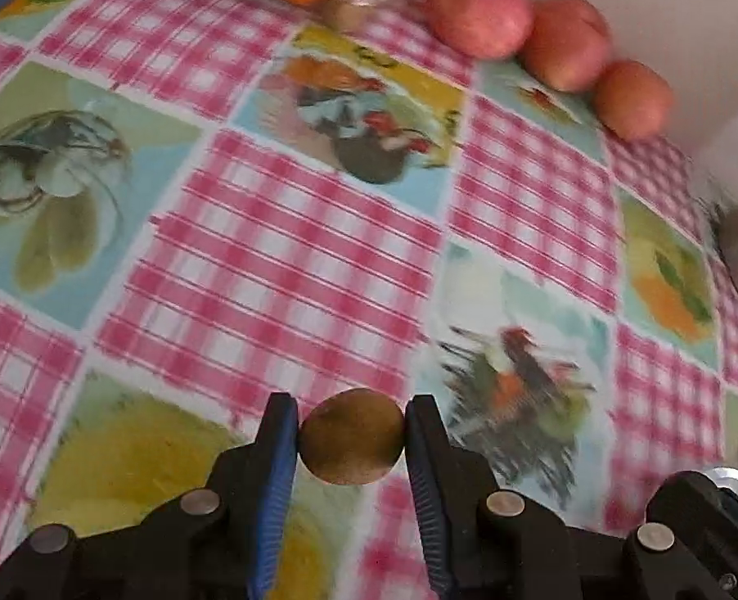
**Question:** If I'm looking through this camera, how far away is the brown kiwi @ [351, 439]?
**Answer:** about 11.5 centimetres

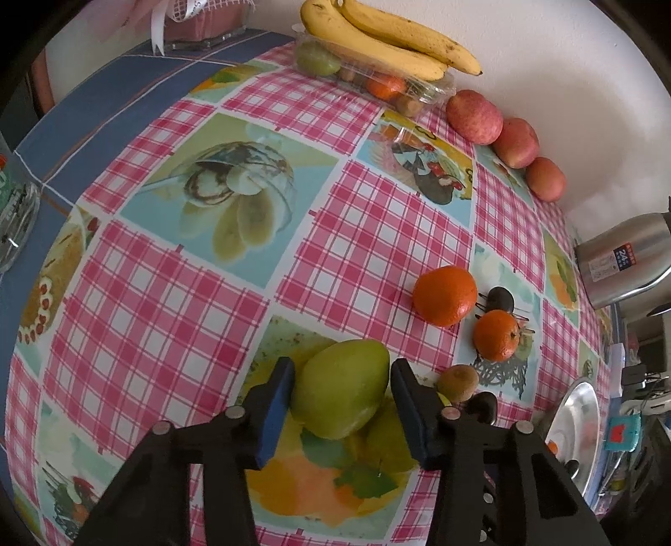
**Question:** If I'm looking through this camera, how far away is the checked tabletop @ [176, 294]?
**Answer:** about 11.7 centimetres

